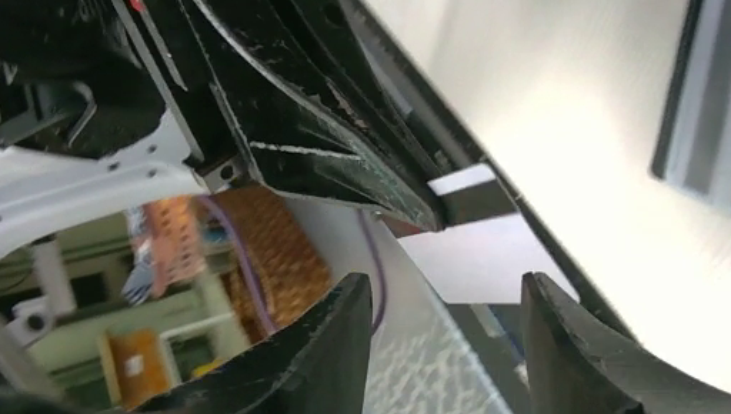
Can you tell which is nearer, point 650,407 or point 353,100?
point 650,407

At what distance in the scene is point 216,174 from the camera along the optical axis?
0.249m

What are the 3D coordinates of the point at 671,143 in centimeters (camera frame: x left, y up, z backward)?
(-14.1, 3.0, -26.9)

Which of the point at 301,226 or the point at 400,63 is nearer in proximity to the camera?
the point at 400,63

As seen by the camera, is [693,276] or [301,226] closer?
[693,276]

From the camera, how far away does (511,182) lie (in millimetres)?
404

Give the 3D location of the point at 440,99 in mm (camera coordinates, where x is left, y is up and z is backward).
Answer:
(-57, 81, -460)

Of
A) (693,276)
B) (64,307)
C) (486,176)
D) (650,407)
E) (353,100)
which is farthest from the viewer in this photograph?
(64,307)

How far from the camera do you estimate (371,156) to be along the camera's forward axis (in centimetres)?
21.1

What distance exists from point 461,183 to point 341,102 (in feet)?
0.162

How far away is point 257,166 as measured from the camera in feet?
0.805

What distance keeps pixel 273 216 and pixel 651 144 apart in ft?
1.986

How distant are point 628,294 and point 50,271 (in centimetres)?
79.8

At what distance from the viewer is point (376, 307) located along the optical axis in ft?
2.172

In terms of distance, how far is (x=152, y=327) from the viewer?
15.784 ft

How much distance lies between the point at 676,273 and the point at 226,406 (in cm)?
27.9

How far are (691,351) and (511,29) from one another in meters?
0.212

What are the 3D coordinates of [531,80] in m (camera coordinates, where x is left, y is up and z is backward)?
(-0.101, 0.076, -0.363)

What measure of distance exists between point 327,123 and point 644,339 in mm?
222

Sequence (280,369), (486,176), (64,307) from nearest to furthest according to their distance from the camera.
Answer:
(280,369) → (486,176) → (64,307)

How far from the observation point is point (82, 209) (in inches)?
18.54

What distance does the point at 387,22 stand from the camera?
505 mm

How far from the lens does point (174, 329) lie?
16.149 feet
